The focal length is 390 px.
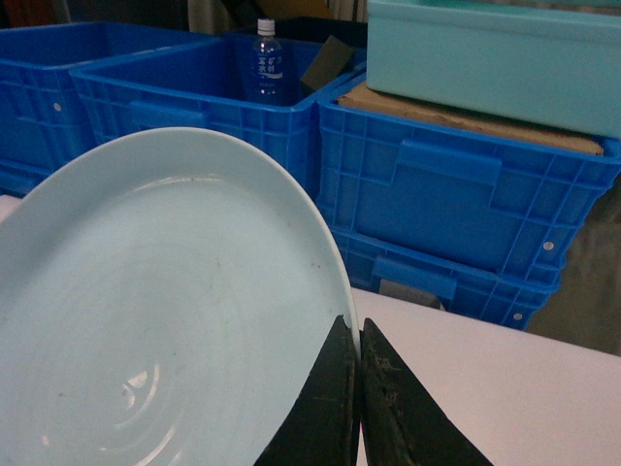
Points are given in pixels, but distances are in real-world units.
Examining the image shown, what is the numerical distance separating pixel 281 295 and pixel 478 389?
342 mm

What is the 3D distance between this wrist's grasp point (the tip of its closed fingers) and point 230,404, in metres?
0.046

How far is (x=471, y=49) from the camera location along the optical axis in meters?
0.418

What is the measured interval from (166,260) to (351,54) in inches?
20.81

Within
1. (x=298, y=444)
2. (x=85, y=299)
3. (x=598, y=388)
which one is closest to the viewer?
(x=298, y=444)

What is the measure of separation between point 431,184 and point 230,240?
0.340 meters

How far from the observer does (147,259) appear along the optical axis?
14.8 centimetres

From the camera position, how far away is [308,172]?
1.627 feet

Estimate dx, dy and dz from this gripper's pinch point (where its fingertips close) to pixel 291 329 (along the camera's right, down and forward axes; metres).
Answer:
(-0.016, 0.004, 0.017)

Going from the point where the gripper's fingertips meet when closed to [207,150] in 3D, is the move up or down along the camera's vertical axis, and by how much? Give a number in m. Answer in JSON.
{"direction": "up", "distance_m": 0.055}

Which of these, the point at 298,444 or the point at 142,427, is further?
the point at 142,427

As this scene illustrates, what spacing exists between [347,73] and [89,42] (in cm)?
62.4

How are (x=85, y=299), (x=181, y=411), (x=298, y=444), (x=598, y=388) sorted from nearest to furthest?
(x=298, y=444)
(x=181, y=411)
(x=85, y=299)
(x=598, y=388)

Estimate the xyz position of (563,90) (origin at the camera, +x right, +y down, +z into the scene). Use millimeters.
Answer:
(257, -157, 400)

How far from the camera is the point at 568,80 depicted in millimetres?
393

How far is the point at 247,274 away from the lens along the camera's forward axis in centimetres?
13.1

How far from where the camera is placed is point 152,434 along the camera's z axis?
0.394 feet

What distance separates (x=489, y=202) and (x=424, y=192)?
0.069 meters

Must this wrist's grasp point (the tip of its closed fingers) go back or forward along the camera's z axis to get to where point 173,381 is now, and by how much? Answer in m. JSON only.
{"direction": "forward", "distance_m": 0.025}

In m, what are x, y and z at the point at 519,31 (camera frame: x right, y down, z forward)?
(0.206, -0.213, 0.390)

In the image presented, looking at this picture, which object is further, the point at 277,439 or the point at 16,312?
the point at 16,312

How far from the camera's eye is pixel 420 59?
44.8 centimetres

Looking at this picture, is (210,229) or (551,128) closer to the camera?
(210,229)

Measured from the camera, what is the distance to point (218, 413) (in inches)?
4.59

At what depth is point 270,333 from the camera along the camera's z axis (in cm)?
12.1

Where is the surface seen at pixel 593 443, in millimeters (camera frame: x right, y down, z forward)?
(251, 182, 350)

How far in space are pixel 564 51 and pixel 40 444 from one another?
0.494m
